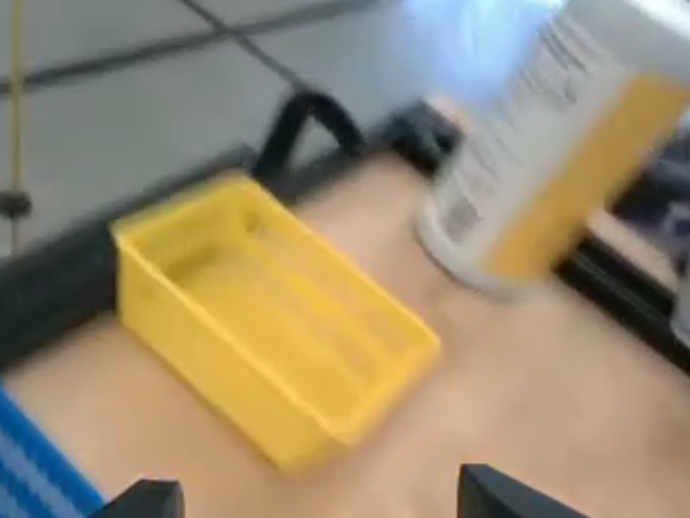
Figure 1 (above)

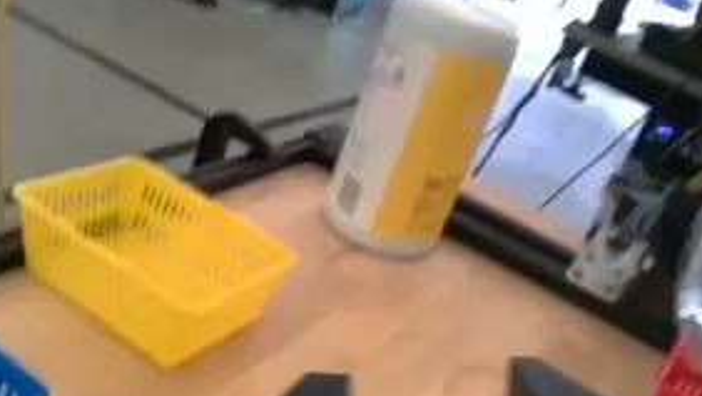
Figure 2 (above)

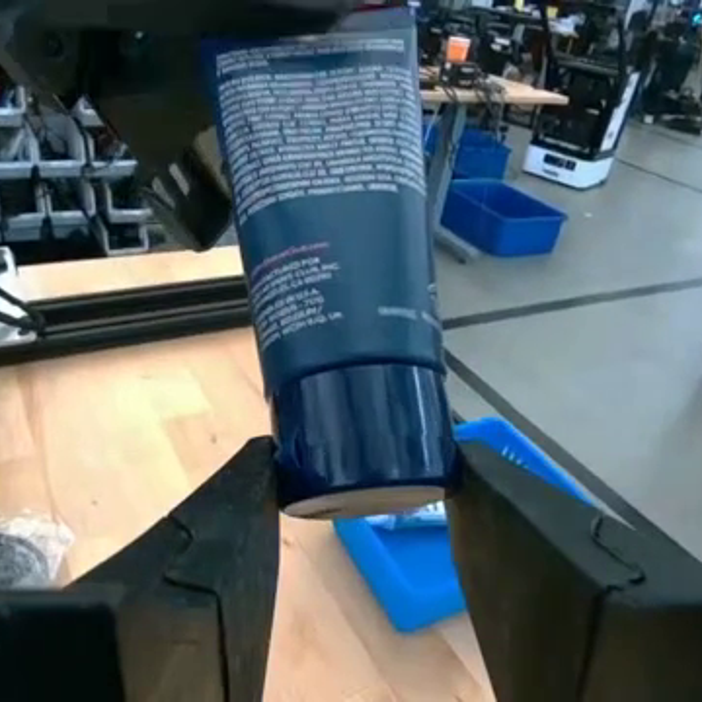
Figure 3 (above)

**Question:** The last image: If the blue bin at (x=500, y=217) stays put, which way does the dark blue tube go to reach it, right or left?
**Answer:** Right.

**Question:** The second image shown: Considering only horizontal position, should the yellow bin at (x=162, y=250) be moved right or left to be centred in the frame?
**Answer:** Right.

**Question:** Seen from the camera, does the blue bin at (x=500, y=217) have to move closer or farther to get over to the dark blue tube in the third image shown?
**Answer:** Closer.

